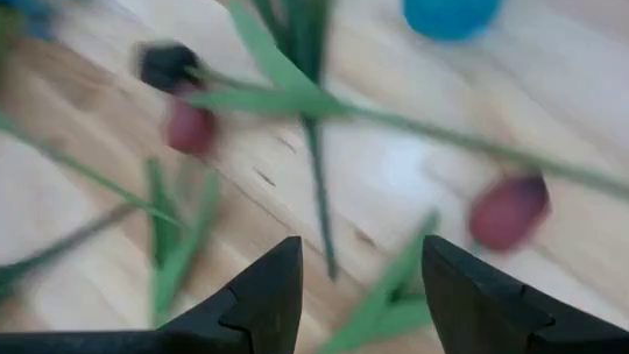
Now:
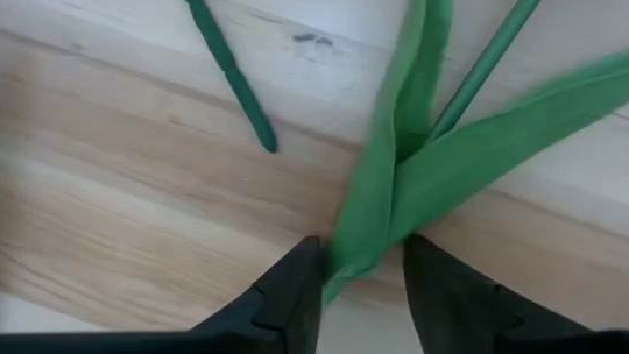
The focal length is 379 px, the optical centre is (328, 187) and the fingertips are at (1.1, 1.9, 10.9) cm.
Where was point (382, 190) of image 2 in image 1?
[373, 318]
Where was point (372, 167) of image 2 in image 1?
[368, 302]
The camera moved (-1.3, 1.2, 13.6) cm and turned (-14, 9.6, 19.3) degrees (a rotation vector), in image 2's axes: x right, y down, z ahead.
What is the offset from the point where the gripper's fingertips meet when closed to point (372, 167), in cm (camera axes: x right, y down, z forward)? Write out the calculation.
In image 1: (368, 302)
Lens distortion: small
Corrected for the turn = (368, 302) rotated by (14, -9.6, -19.3) degrees = (324, 199)
Parallax in x = 324 - 372 = -48 px
Pixels from centre = 324 - 328 = -4 px
Depth = (focal length · move right - pixels from centre · move ahead) / parallax = (379 · (-1.3) - (-4) · 13.6) / (-48) = (-492.7 - (-54.4)) / (-48) = -438.3 / (-48) = 9.1 cm
Right of the camera = (x - centre x) · depth / focal length = (372 - 328) · 9.1 / 379 = 1.1 cm
Down from the camera = (y - centre y) · depth / focal length = (167 - 187) · 9.1 / 379 = -0.5 cm
From the fingertips = (right, down, depth) - fingertips = (1.1, -0.5, 9.1) - (1.1, 1.9, 10.9) = (0.0, -2.4, -1.8) cm
Between the fingers? no
